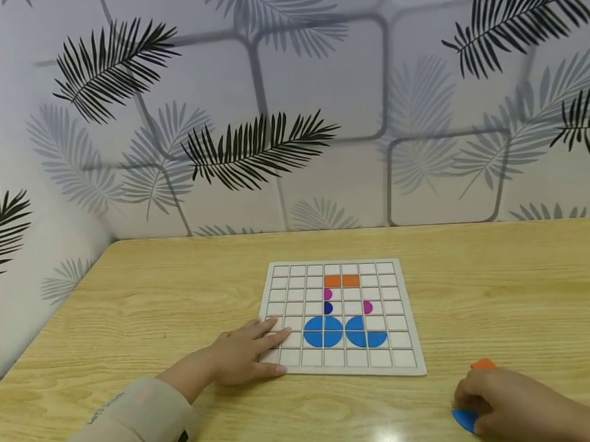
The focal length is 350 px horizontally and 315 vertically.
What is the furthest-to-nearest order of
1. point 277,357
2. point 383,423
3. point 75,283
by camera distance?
point 75,283
point 277,357
point 383,423

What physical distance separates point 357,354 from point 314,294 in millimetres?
126

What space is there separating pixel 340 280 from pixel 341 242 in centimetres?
10.3

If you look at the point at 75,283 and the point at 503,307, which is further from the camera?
the point at 75,283

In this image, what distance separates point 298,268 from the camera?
0.61m

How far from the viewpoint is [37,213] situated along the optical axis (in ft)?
1.87

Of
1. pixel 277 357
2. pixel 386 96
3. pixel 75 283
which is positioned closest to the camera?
pixel 277 357

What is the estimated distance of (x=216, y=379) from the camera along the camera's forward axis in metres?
0.39

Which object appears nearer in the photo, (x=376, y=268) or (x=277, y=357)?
(x=277, y=357)

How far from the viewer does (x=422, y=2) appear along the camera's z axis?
0.47 meters

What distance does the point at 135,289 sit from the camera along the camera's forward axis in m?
0.62

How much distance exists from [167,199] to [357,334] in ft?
1.44

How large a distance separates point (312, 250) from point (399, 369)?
0.27 metres

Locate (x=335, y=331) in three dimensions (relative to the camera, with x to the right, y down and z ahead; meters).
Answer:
(0.057, 0.170, 0.495)

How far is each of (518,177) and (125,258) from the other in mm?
739

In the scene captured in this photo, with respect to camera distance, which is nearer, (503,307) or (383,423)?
(383,423)

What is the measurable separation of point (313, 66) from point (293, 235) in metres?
0.34

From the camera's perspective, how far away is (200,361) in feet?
1.26

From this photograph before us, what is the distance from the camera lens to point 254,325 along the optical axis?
0.50m

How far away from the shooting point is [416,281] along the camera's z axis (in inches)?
21.82

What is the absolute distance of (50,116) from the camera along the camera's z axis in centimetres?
58.1

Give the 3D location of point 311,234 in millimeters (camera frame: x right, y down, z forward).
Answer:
(33, 28, 698)

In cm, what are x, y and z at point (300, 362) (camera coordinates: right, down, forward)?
(0.7, 20.4, 46.3)
